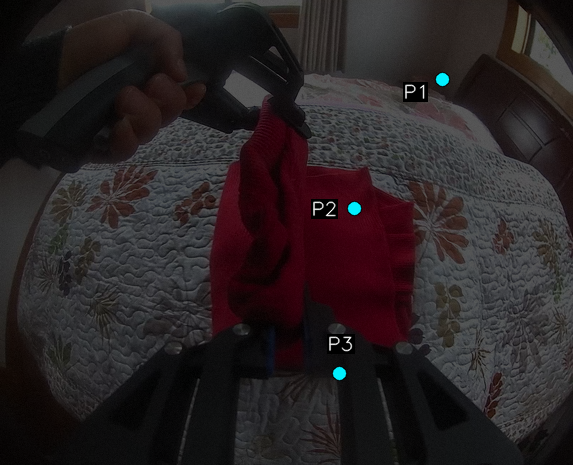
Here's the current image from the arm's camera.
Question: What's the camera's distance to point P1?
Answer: It's roughly 46.1 inches from the lens.

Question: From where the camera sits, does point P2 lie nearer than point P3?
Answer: no

